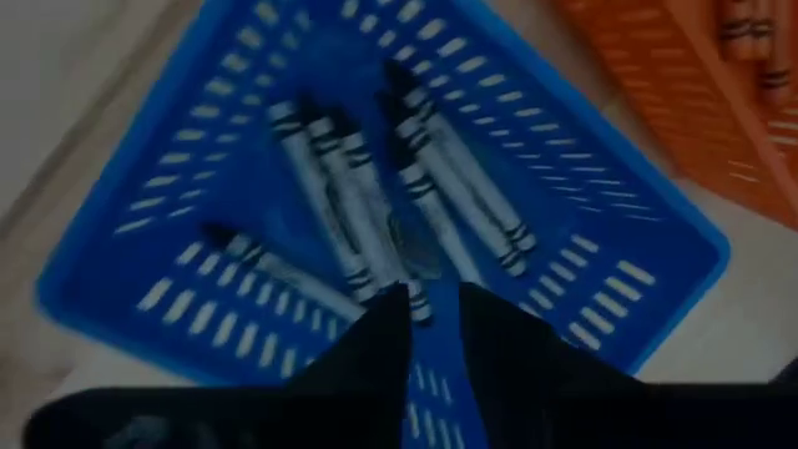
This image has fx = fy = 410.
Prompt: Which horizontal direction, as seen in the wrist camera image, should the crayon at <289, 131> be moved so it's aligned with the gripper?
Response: Right

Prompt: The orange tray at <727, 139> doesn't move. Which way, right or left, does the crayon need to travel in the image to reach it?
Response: Right

